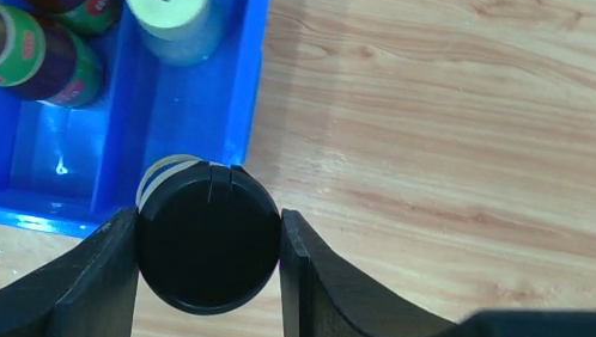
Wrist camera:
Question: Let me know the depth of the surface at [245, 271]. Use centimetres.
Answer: 14.0

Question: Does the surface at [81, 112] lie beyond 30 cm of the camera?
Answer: Yes.

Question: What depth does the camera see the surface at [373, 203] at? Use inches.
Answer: 16.5

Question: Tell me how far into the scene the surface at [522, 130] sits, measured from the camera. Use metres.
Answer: 0.432

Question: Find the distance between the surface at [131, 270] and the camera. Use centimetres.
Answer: 12.6

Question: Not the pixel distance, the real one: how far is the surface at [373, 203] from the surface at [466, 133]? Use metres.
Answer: 0.092

